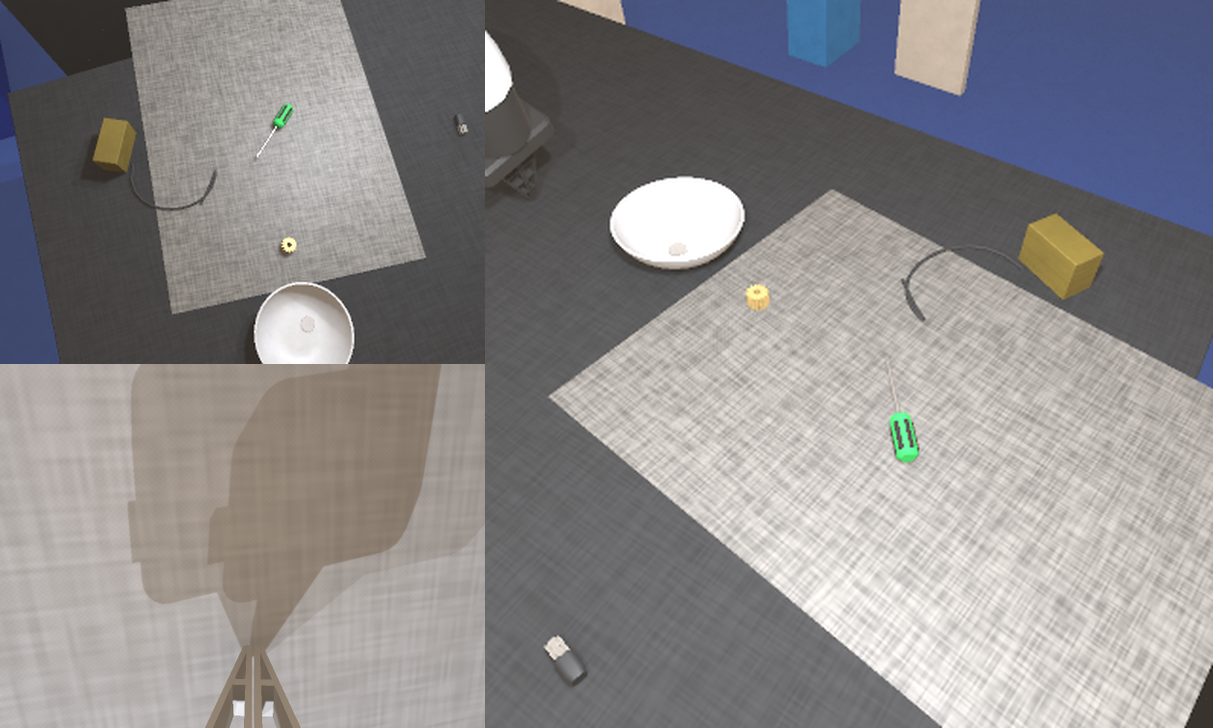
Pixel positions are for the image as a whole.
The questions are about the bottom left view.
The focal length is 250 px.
Tell me the distance from the camera to pixel column 47, row 510. Reply in plain English.

0.093 m.

distance from camera to pixel column 269, row 466? Reply in plain English.

0.103 m, roughly.

How far is pixel column 248, row 559 from where the picture was taken? Reply in plain English.

Maybe 0.109 m.

How far away does pixel column 397, row 458 sit from the point where this was shot? Reply in plain English.

Roughly 0.111 m.

